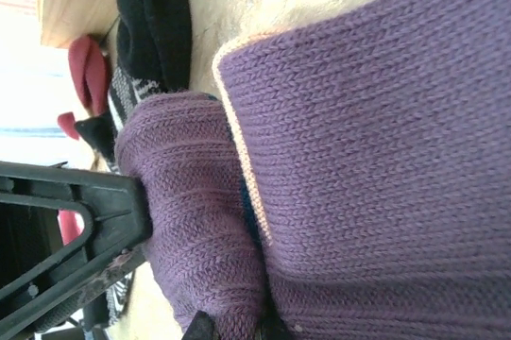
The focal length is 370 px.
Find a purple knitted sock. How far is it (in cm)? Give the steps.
Location: (175, 145)
Endpoints: (154, 274), (253, 245)
Size in the image = sqrt((253 - 154)^2 + (274 - 245)^2) = 103 px
Actual size: about 2.6 cm
Distance = focal length * actual size / size in the image = 370 * 2.6 / 103 = 9.3 cm
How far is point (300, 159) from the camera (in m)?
0.075
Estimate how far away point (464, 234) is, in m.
0.063
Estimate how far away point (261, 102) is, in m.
0.077
